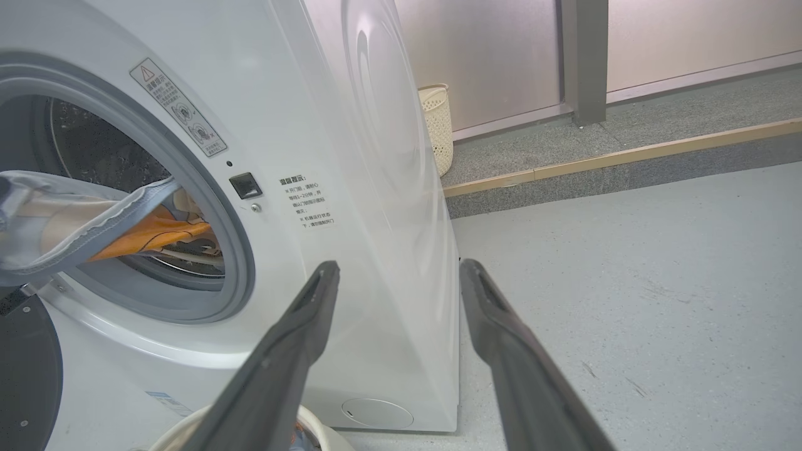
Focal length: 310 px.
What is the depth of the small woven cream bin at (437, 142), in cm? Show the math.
Real size ≈ 27.4 cm
Edge pixels: (432, 85), (441, 175)
Size in pixels = √((441 − 432)² + (175 − 85)²) = 90 px
Depth = focal length × real size ÷ size in pixels = 310 × 27.4 ÷ 90 = 94.4 cm
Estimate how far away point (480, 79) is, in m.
1.134
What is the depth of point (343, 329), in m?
0.350
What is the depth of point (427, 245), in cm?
46.9
